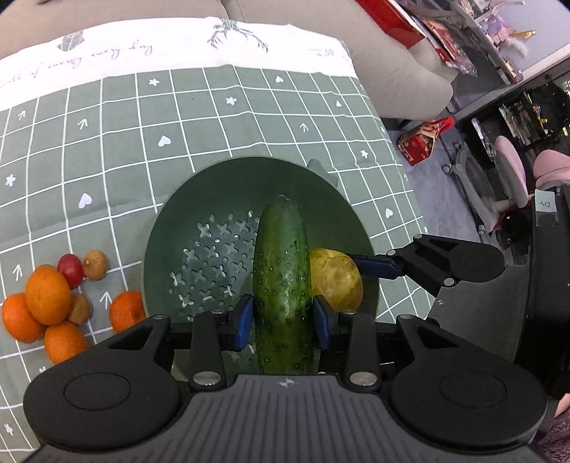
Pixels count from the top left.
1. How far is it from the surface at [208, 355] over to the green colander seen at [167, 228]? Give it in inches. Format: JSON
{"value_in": 5.1}
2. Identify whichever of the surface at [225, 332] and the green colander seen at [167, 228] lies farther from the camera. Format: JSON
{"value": "green colander seen at [167, 228]"}
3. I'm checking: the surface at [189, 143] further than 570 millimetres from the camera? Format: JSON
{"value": false}
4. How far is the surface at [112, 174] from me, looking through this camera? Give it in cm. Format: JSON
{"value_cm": 22.2}
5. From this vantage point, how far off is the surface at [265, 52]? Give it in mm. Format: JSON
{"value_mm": 370}
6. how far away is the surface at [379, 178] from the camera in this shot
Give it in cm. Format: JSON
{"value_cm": 39.0}
